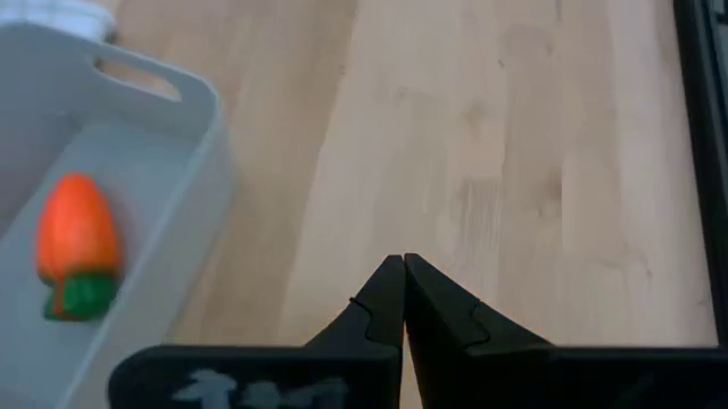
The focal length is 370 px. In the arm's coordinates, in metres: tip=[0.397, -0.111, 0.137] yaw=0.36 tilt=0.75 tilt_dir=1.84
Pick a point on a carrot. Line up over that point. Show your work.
Carrot: pixel (80, 248)
Spot straight below the gripper: (363, 315)
Offset right in the image ~ -0.161 m
Offset up in the image ~ 0.030 m
Image right, in the arm's axes = (cos(yaw), sin(yaw)) = (cos(0.36), sin(0.36)) = (0.936, 0.352)
Image up, in the arm's axes = (-sin(yaw), cos(yaw)) = (-0.352, 0.936)
Move = offset right * image right + offset up * image up = -0.161 * (0.936, 0.352) + 0.030 * (-0.352, 0.936) = (-0.161, -0.029) m
Goal = tip + move = (0.397, -0.111) + (-0.161, -0.029) = (0.236, -0.140) m
Distance to move = sqrt((-0.161)**2 + (-0.029)**2) = 0.164 m
Lined up already (within 0.02 m)? 0.164 >= 0.02, so no
